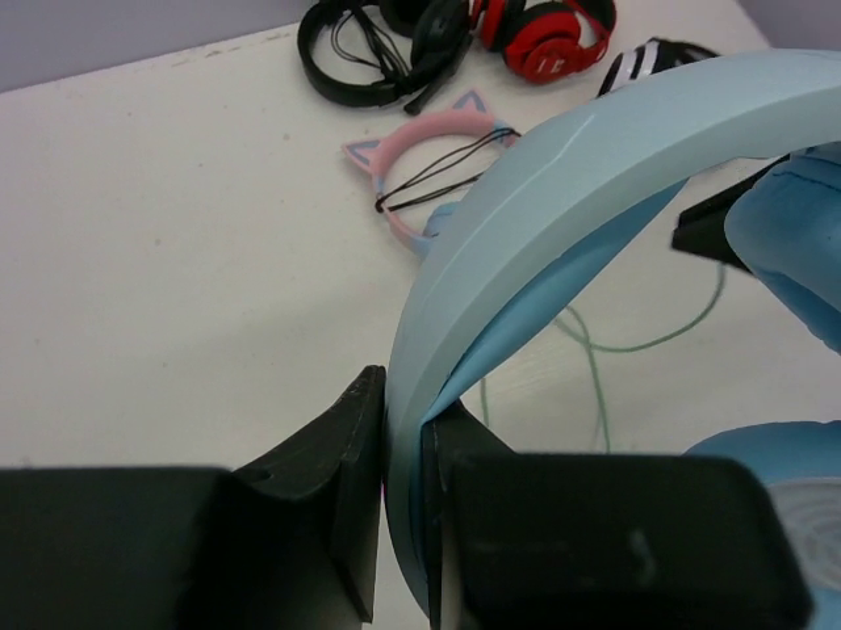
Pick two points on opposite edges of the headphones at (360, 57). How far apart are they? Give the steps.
True size ≈ 18.3 cm
Edges: (300, 57), (463, 57)
Size in pixels = 463 − 300 = 163 px
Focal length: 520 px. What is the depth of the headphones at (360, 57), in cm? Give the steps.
Distance = focal length × true size / size in pixels = 520 × 18.3 / 163 = 58.4 cm
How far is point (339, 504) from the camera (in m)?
0.066
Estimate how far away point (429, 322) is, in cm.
10.0
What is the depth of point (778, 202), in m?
0.128
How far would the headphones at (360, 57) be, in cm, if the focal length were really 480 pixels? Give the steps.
Distance = focal length × true size / size in pixels = 480 × 18.3 / 163 = 53.9 cm
